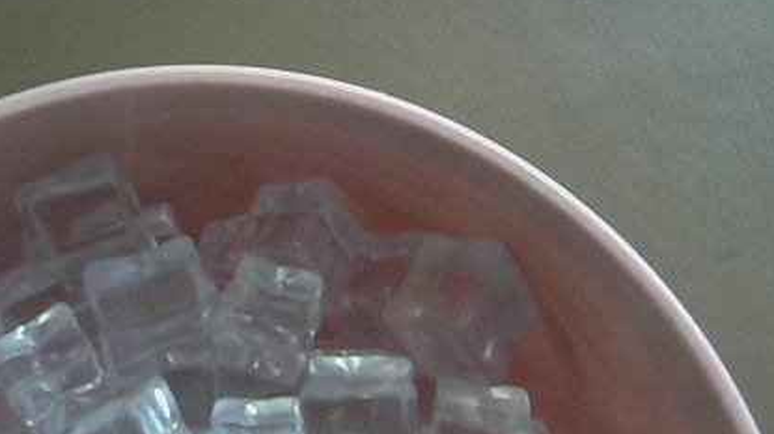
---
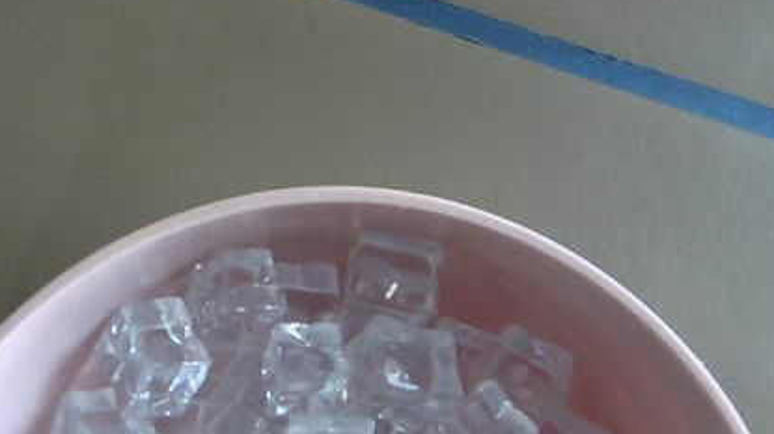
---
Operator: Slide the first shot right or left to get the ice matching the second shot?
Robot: Left
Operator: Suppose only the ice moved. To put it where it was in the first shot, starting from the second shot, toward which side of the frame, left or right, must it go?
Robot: Right
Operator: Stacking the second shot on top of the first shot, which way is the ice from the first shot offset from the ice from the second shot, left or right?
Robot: Right
